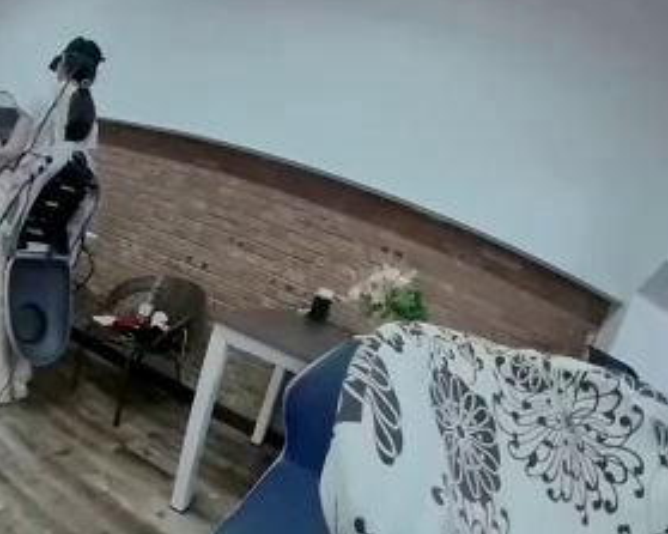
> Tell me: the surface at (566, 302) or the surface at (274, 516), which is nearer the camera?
the surface at (274, 516)
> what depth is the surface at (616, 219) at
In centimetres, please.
143 cm
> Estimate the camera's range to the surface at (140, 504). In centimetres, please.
97 cm
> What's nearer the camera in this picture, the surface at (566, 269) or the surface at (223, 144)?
the surface at (566, 269)
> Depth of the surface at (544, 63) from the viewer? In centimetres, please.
155 cm
